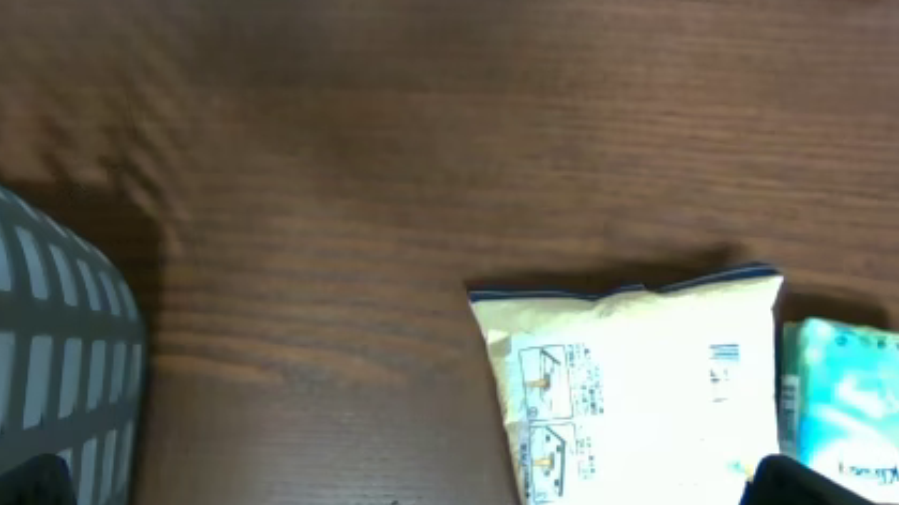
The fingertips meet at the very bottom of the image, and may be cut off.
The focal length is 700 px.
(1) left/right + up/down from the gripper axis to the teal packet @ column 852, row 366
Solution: right by 19.4 cm; down by 10.3 cm
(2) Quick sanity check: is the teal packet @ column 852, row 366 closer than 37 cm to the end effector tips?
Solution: yes
